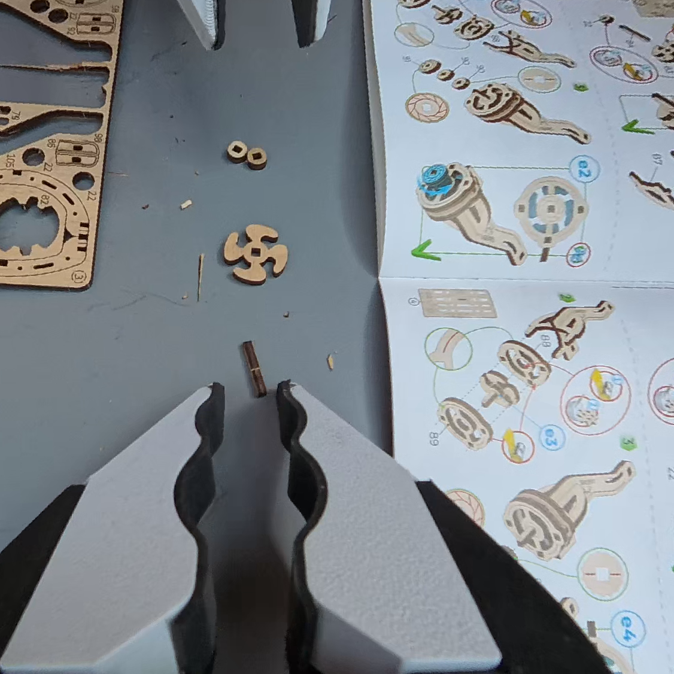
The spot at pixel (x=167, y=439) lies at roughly 10.0cm from the camera.
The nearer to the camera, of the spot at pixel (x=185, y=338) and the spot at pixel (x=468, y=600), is the spot at pixel (x=468, y=600).
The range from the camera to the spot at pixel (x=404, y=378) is 15.7cm.
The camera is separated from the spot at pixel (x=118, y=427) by 14.0cm.
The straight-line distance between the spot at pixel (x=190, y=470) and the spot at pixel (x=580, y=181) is 16.4cm.
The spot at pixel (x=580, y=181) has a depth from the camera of 19.0cm.
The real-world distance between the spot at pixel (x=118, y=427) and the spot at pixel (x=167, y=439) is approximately 5.1cm.
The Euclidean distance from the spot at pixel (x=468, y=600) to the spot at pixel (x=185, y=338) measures 11.9cm.
